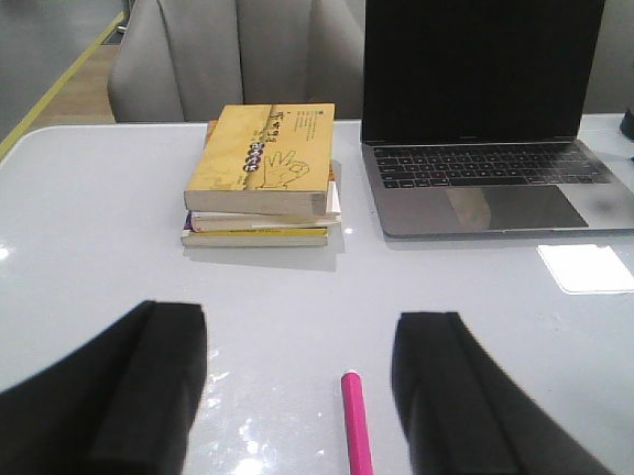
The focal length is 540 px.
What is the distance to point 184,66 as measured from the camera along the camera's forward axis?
100.3 cm

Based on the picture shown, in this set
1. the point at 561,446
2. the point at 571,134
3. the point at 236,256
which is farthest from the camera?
the point at 571,134

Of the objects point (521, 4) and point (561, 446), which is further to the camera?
point (521, 4)

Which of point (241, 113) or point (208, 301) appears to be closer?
point (208, 301)

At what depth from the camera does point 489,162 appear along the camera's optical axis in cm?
70.2

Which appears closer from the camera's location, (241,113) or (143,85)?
(241,113)

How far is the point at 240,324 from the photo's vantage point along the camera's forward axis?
19.03 inches

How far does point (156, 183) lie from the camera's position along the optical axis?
0.670 metres

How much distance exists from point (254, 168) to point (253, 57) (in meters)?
0.549

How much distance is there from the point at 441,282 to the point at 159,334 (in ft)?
1.501

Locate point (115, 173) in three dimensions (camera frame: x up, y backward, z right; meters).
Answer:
(0.083, -0.687, -0.259)

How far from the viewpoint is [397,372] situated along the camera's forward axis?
0.351 ft

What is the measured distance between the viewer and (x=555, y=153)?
72.0cm

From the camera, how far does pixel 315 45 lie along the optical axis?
101.0 cm

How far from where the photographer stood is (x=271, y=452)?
1.276 feet

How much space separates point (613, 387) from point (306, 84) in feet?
2.594

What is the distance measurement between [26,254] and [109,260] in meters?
0.088

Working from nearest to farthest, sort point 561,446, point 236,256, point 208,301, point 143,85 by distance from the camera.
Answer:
point 561,446
point 208,301
point 236,256
point 143,85

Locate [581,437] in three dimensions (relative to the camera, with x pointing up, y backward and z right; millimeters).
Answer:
(-144, -403, 191)

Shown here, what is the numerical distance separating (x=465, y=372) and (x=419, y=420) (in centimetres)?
1.1

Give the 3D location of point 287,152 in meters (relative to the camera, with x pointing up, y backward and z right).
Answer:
(0.095, -0.599, -0.033)

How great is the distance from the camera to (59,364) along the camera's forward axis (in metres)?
0.084

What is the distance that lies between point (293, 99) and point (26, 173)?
0.543m
